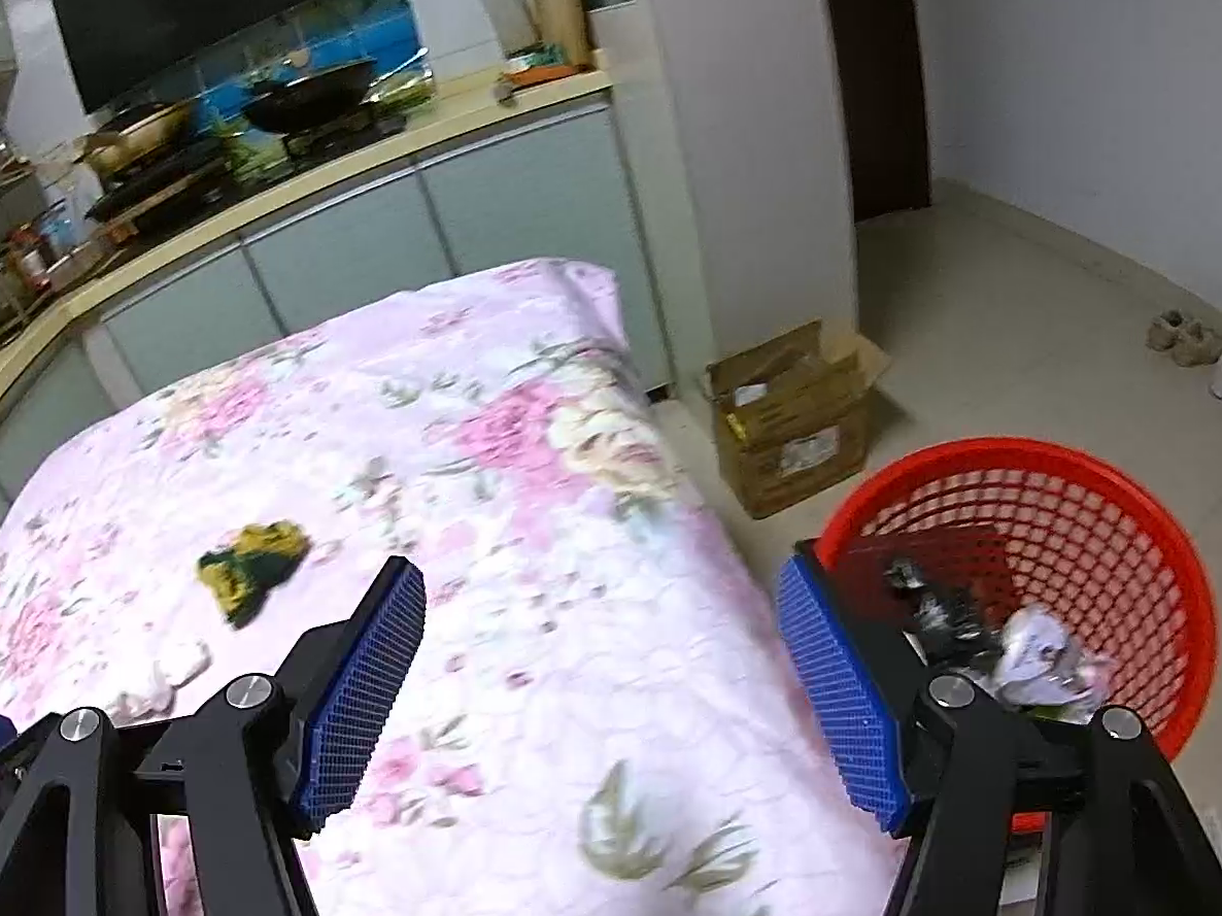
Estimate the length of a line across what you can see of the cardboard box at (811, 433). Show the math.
Actual size: about 30.4 cm
Opposite edges: (771, 340), (834, 485)
Size in pixels = sqrt((834 - 771)^2 + (485 - 340)^2) = 158 px
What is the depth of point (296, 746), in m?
0.07
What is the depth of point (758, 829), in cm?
16.9
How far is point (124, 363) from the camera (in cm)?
104.4
